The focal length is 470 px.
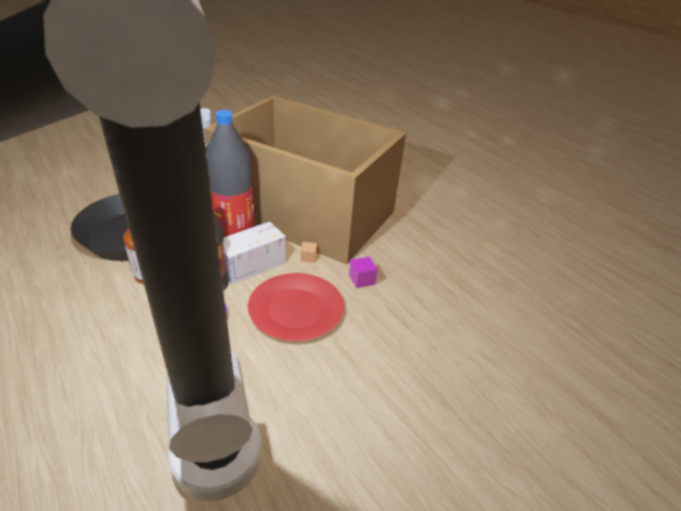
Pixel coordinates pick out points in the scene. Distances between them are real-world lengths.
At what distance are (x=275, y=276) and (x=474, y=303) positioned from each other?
0.418m

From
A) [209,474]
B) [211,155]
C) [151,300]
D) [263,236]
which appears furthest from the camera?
[263,236]

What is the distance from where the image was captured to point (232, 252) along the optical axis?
3.094 feet

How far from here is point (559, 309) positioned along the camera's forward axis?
3.233 feet

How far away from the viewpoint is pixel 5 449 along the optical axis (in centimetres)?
67.9

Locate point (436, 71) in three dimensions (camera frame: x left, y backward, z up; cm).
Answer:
(-45.0, -220.8, 85.7)

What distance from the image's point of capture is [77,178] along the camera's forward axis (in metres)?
1.269

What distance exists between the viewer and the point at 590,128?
1.781m

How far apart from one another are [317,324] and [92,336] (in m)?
0.406

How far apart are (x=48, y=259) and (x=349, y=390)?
706 millimetres

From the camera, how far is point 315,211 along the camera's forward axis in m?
1.016

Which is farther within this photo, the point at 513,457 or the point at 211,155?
the point at 211,155

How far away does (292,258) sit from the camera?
1.061 meters

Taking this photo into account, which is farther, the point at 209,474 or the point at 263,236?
the point at 263,236

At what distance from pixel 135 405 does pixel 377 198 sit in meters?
0.641

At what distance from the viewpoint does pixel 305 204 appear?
102.0 centimetres

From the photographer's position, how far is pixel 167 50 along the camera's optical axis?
0.297 metres

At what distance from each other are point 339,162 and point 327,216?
268 millimetres

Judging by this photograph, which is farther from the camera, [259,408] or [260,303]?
[260,303]

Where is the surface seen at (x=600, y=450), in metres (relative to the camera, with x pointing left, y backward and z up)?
(-0.406, -0.737, -0.305)

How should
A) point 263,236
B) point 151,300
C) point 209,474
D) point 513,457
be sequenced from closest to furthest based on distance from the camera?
point 151,300, point 209,474, point 513,457, point 263,236

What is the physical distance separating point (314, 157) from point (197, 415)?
2.779 feet

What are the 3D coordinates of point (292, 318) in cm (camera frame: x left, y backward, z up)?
(9.3, -91.0, -12.2)
